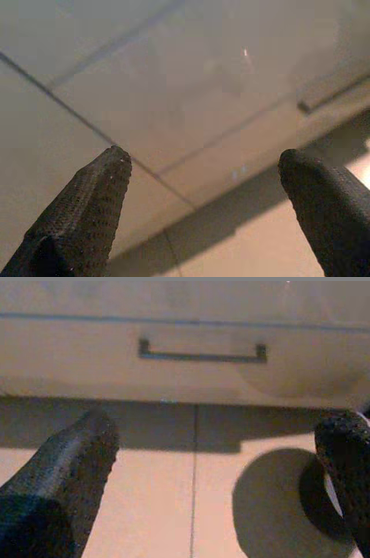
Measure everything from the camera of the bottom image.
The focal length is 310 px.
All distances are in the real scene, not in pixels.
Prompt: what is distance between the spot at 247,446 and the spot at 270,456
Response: 0.06 metres

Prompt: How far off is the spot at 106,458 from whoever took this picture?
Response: 0.09 metres

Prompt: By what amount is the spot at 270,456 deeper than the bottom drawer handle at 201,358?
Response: 0.22 metres

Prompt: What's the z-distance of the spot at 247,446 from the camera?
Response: 0.73 metres

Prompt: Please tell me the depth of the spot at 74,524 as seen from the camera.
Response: 0.07 metres

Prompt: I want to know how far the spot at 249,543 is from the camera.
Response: 0.66 metres

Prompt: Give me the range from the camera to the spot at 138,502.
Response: 0.69 metres

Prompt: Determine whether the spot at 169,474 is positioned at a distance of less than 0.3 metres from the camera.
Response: Nope

